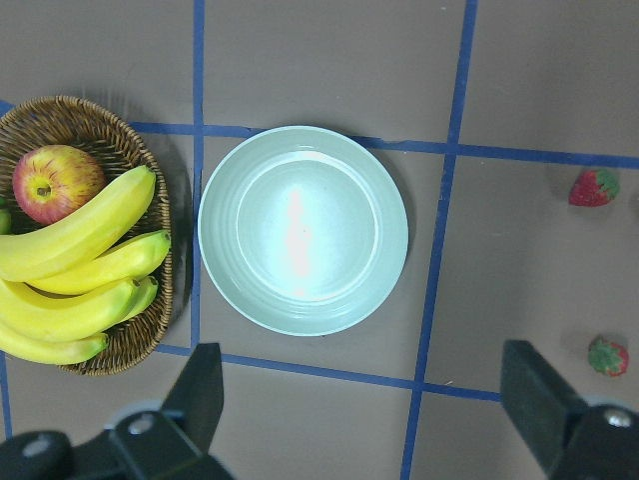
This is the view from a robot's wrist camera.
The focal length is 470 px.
Could you tell me how far to the left or right the plate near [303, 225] is from the fingers? Give it in inches.
1.6 in to the left.
Still short of the strawberry near [595, 187] after the jaws advance 4 in straight ahead? Answer yes or no.
Yes.
Still short of the plate after the jaws advance 30 in straight ahead? Answer yes or no.
No.
Determine the lateral and vertical displacement of the end effector required to align it with the strawberry near [595, 187] in the tool frame. Give it in inches.
7.9 in to the right / 1.3 in up.
